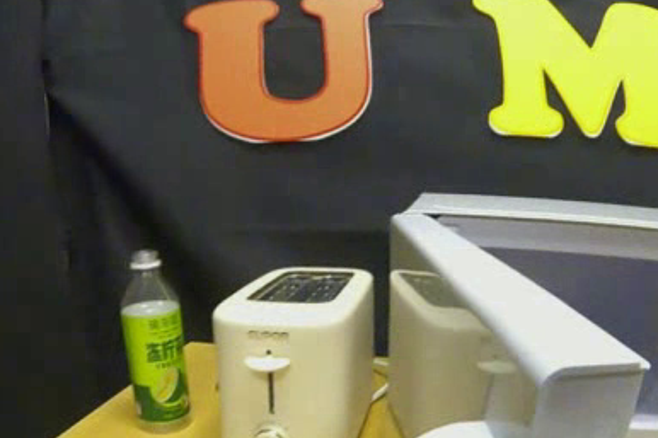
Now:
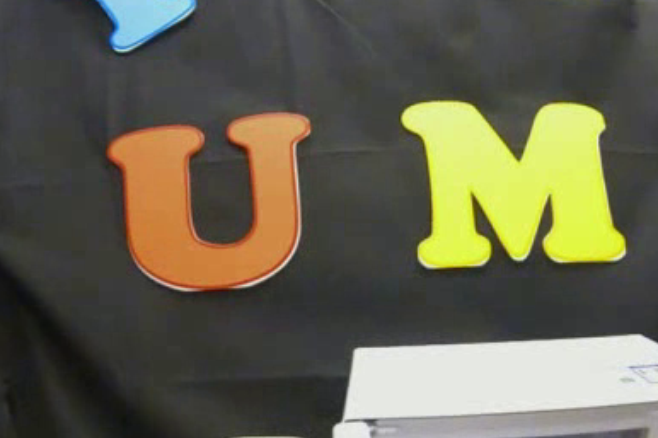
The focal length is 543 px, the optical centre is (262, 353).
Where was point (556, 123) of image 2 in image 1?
[626, 19]
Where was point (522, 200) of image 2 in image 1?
[594, 81]
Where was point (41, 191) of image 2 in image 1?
[117, 57]
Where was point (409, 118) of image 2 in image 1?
[480, 0]
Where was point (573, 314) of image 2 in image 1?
[646, 195]
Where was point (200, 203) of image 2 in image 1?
[272, 64]
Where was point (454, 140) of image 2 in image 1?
[525, 22]
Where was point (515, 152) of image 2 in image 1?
[586, 39]
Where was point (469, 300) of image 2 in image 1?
[540, 172]
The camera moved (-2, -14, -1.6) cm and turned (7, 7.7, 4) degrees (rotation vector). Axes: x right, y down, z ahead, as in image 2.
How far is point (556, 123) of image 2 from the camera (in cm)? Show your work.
Match in image 1: (626, 19)
Lens distortion: too large to triangulate
Estimated depth ≈ 68.9 cm
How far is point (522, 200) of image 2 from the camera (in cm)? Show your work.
Match in image 1: (594, 81)
Lens distortion: too large to triangulate
Estimated depth ≈ 72.4 cm
